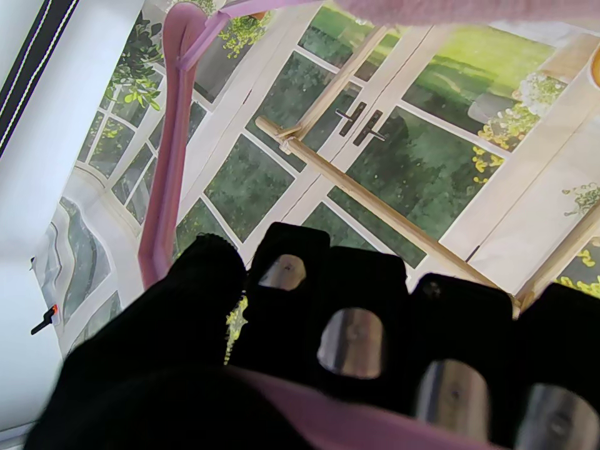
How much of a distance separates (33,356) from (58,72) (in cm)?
110.4

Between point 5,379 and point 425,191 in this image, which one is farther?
point 5,379

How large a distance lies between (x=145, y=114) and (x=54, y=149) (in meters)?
0.341

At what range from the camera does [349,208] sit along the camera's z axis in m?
0.598

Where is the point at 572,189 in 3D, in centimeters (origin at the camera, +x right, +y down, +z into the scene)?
(35.5, -4.6, 42.7)

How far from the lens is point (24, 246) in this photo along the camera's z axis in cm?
115.5

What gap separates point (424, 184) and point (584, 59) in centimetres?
27.6

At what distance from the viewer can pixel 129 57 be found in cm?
99.2

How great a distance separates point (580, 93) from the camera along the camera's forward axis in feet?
1.479

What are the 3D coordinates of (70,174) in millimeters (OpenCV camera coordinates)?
(-727, -159, 1110)

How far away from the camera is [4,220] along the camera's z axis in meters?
1.092

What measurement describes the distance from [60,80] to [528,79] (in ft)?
3.735

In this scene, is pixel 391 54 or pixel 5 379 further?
pixel 5 379

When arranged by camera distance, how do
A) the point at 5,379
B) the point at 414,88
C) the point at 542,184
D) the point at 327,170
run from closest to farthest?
1. the point at 327,170
2. the point at 542,184
3. the point at 414,88
4. the point at 5,379

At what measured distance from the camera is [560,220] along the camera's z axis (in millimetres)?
426

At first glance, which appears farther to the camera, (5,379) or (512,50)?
(5,379)

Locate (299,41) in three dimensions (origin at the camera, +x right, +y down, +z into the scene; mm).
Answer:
(-1, -416, 775)

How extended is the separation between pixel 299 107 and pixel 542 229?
20.13 inches

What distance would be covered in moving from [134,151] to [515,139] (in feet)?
2.991

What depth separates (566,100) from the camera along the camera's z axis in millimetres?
457

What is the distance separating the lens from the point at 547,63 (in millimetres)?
484

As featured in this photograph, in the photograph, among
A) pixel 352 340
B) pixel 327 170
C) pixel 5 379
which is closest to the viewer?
pixel 352 340

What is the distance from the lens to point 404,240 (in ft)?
1.713
